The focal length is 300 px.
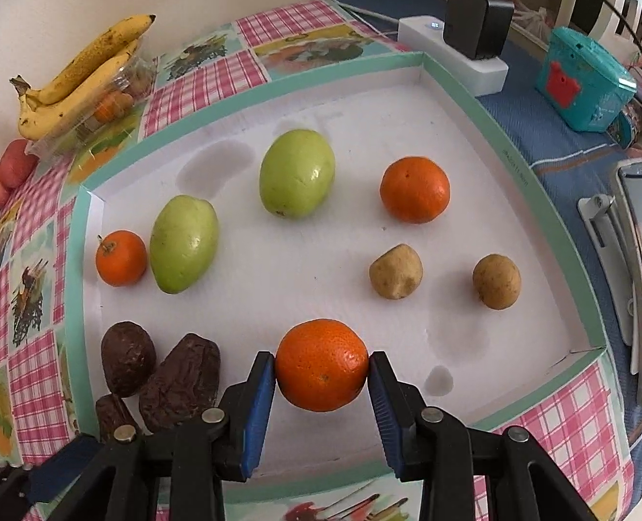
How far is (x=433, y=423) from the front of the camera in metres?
0.07

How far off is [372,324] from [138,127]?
0.28 m

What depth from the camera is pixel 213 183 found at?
0.18 meters

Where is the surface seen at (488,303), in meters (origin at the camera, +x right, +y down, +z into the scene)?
(0.080, 0.019, 0.125)

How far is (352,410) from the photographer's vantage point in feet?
0.41

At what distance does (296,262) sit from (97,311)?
14.6 cm

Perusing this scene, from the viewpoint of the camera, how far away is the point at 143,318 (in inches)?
6.14

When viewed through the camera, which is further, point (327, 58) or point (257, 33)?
point (257, 33)

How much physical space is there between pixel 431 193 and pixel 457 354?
0.08 meters

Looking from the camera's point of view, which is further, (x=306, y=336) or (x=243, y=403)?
(x=306, y=336)

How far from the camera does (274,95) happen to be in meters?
0.18

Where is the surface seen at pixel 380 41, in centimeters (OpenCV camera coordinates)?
(5.9, -21.9, 23.1)

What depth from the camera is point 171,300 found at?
15.7cm

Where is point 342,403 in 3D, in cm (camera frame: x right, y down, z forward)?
(0.9, 5.6, 10.7)

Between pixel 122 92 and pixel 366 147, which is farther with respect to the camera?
pixel 122 92

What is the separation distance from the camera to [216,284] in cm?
15.7

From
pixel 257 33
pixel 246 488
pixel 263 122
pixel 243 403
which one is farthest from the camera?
pixel 257 33

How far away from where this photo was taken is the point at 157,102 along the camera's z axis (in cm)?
24.6

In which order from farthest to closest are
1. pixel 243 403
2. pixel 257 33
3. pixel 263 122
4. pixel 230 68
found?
pixel 257 33, pixel 230 68, pixel 263 122, pixel 243 403

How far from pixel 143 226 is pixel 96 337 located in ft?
0.28

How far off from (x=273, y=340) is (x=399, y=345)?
6.2 centimetres

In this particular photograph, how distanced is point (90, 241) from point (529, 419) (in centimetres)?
30.9

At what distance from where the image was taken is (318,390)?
0.10 m
